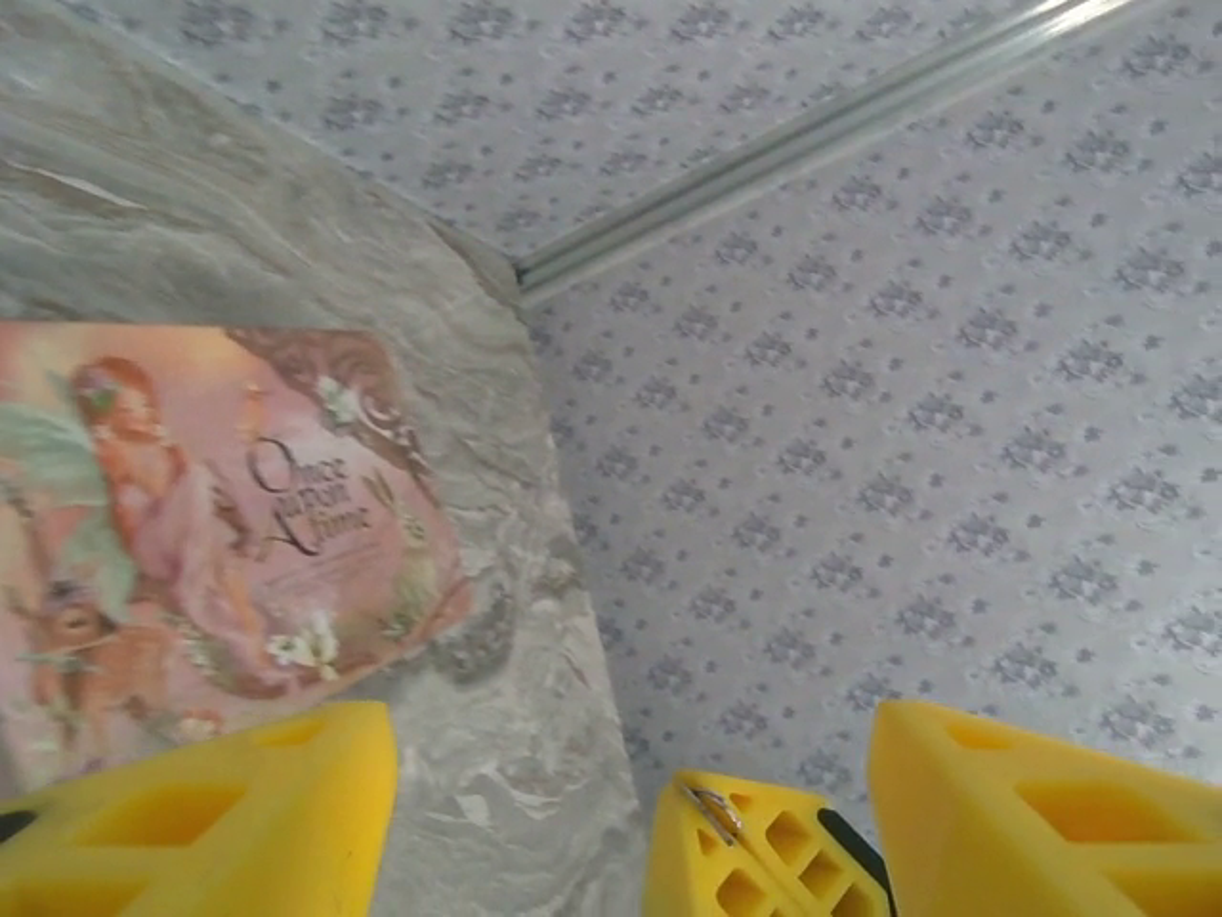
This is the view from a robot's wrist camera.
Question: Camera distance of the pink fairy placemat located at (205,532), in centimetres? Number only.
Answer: 31.0

